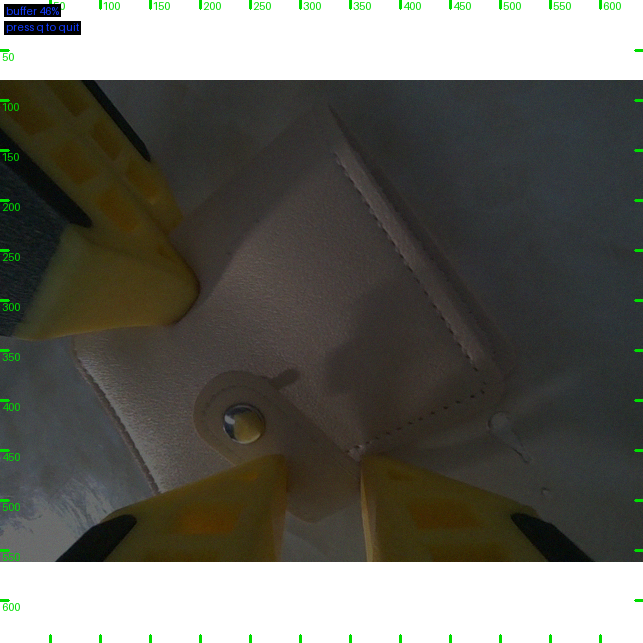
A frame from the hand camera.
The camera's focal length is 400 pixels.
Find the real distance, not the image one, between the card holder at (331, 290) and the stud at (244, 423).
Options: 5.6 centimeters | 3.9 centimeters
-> 3.9 centimeters
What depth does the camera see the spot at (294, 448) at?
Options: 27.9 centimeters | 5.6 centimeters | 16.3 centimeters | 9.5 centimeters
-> 9.5 centimeters
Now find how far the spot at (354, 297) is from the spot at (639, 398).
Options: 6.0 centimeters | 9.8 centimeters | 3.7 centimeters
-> 6.0 centimeters
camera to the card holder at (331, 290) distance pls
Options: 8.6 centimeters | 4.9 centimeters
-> 8.6 centimeters
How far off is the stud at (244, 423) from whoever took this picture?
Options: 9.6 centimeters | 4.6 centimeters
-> 9.6 centimeters
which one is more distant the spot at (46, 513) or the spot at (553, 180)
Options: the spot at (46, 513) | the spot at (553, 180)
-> the spot at (46, 513)
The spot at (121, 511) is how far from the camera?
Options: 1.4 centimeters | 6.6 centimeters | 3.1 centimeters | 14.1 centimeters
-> 6.6 centimeters
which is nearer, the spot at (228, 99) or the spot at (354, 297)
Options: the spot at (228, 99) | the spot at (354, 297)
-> the spot at (354, 297)
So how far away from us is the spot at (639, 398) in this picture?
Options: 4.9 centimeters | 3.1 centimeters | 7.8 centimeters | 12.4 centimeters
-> 7.8 centimeters
